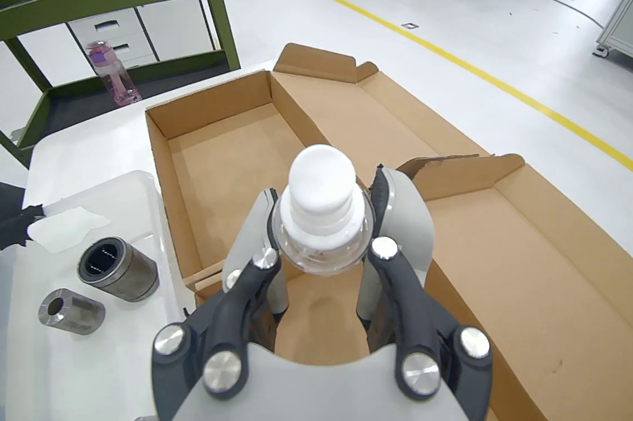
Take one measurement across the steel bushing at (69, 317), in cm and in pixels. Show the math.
Physical span: about 4.0 cm
Opposite edges: (66, 331), (77, 293)
Span in pixels = sqrt((77 - 66)^2 + (331 - 293)^2) = 40 px
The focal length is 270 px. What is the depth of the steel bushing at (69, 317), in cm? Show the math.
Distance from the camera = focal length * physical span / span in pixels = 270 * 4.0 / 40 = 27.0 cm
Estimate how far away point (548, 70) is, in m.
1.820
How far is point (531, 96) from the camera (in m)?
1.615
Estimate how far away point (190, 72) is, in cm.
97.1
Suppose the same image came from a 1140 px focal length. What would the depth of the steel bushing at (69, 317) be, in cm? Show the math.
Distance from the camera = focal length * physical span / span in pixels = 1140 * 4.0 / 40 = 114.0 cm
